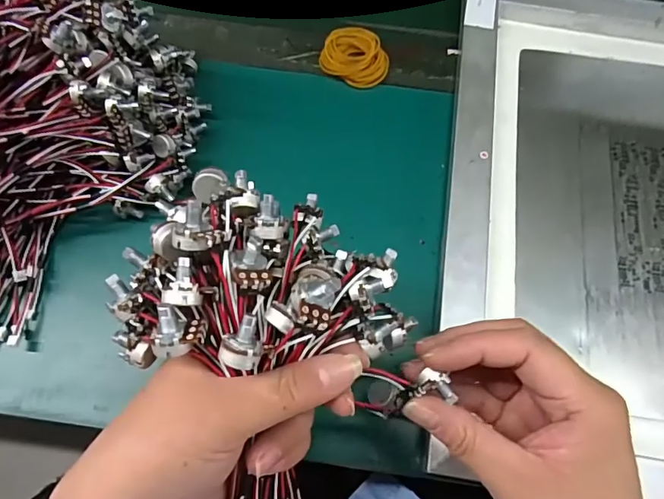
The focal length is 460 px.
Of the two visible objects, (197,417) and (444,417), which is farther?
(444,417)

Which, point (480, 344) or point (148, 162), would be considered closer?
point (480, 344)

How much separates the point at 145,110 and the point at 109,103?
31 millimetres

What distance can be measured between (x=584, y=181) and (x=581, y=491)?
25.8cm

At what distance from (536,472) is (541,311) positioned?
0.521 feet

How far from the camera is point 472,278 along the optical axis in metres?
0.318

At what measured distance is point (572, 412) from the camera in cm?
19.3

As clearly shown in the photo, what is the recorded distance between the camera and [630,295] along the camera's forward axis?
1.106 ft

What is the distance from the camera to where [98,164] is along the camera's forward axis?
0.333m

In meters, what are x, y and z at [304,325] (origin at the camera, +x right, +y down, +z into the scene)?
(-0.011, 0.030, 0.182)

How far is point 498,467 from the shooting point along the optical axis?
0.656 ft

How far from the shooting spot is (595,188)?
1.209 ft

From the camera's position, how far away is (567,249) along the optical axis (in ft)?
1.148

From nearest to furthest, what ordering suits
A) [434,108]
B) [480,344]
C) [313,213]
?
[480,344] → [313,213] → [434,108]

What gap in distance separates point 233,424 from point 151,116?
0.241m

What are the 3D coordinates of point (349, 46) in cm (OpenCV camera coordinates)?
(1.6, -17.8, 40.4)

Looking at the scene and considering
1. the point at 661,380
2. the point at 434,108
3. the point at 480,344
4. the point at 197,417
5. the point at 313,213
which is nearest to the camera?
the point at 197,417

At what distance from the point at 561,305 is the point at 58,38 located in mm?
378

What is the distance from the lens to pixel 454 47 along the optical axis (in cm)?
41.8

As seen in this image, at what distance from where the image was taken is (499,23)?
0.417 meters

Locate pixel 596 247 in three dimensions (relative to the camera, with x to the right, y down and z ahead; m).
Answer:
(0.201, -0.001, 0.351)

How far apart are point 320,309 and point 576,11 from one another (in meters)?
0.399

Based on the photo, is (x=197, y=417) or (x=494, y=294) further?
(x=494, y=294)
